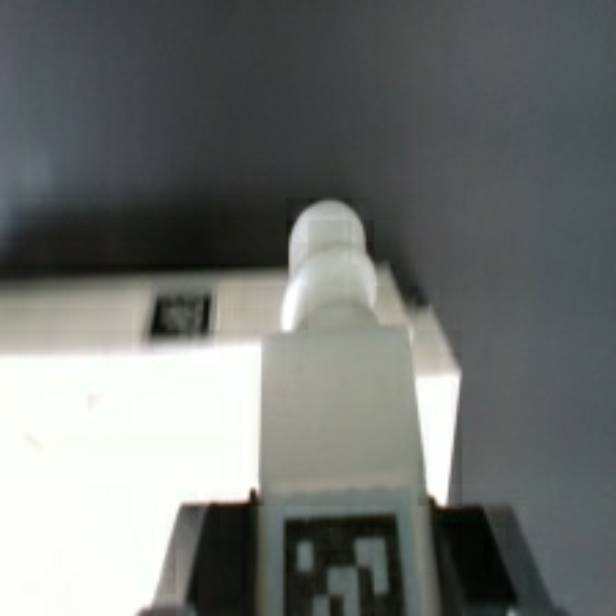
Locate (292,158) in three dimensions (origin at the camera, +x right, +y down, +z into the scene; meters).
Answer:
(-0.007, -0.031, 0.164)

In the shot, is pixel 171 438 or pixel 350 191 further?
pixel 171 438

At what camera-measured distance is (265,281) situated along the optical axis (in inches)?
6.62

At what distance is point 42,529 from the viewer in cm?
19.5

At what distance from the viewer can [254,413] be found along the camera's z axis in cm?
19.4

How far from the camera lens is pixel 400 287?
7.28 inches

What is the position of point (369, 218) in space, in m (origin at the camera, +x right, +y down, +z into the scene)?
(0.023, -0.019, 0.175)

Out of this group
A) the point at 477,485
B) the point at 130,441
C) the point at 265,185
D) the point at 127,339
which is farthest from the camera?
the point at 477,485

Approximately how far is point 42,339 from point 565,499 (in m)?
0.248

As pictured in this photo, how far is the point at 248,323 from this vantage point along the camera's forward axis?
0.497 ft

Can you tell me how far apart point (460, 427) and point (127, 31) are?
171 mm

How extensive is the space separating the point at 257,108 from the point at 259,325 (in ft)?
0.146

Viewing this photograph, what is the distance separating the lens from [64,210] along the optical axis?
0.519ft

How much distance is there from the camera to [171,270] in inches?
6.67

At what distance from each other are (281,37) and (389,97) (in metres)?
0.042

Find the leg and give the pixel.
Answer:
[342, 386]

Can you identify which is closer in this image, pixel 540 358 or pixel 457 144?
pixel 457 144

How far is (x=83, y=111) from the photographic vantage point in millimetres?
150
